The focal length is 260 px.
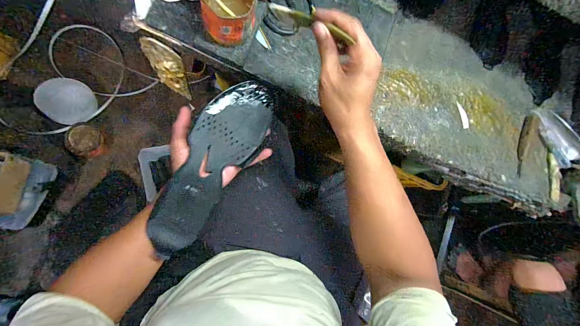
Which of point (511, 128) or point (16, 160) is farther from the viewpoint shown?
point (16, 160)

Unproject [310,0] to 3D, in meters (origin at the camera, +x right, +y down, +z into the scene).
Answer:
(0.040, -0.315, 0.509)

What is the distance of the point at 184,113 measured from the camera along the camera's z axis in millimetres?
403

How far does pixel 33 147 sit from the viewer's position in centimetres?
76.0

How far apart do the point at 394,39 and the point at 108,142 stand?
38.43 inches

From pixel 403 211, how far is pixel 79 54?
45.86 inches

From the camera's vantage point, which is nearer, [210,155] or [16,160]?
[210,155]

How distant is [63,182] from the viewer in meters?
0.845

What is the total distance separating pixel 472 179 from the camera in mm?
556

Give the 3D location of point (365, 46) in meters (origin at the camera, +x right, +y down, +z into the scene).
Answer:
(0.081, -0.126, 0.283)

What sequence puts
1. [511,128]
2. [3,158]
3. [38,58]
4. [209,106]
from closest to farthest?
[209,106], [511,128], [3,158], [38,58]

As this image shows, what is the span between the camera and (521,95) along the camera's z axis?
22.69 inches

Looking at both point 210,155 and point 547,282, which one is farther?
point 547,282

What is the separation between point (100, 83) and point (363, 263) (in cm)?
108.0

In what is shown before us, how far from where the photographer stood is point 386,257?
0.368m

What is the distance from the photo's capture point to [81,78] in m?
0.941

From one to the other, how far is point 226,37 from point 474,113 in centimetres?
51.5

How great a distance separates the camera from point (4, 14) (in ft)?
2.665

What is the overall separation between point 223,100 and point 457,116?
1.533 ft

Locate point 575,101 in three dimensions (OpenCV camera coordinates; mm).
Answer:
(669, -144, 615)

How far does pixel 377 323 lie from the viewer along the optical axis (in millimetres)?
320

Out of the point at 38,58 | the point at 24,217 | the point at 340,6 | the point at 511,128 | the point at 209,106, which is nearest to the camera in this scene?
the point at 209,106

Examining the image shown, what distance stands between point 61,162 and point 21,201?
16.2cm
